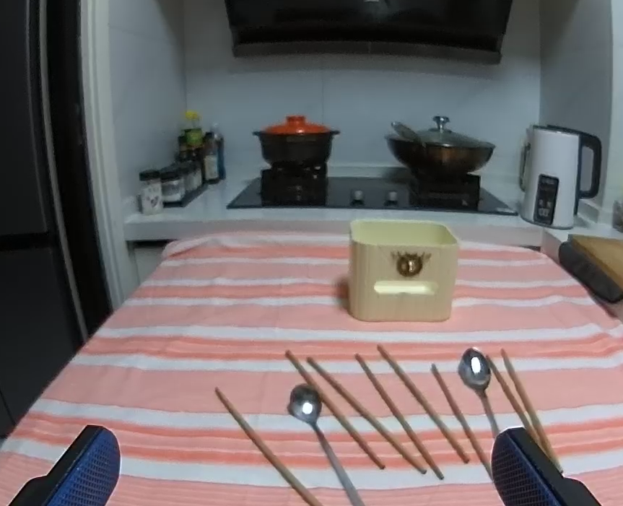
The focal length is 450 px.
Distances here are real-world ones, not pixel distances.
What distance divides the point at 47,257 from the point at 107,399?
70.9 cm

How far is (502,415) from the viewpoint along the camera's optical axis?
0.452m

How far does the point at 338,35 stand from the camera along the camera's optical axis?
130.9 cm

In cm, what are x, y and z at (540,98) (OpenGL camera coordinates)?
(82.1, 57.9, -139.8)

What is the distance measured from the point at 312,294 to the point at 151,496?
462 mm

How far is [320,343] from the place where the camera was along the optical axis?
611mm

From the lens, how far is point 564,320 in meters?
0.649

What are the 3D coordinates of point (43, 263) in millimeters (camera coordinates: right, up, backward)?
(-700, -9, -1020)

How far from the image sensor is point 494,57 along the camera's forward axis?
131.6 cm

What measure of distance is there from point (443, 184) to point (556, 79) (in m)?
0.605

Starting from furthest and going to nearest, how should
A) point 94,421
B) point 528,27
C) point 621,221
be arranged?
point 528,27
point 621,221
point 94,421

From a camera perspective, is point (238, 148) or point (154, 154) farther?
point (238, 148)

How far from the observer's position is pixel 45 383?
116.0 centimetres

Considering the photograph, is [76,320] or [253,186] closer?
[76,320]

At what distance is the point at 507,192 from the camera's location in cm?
136.8

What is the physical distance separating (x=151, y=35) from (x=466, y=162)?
969mm

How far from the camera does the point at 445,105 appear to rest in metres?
1.457

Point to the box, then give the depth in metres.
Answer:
[402,271], 0.642 metres
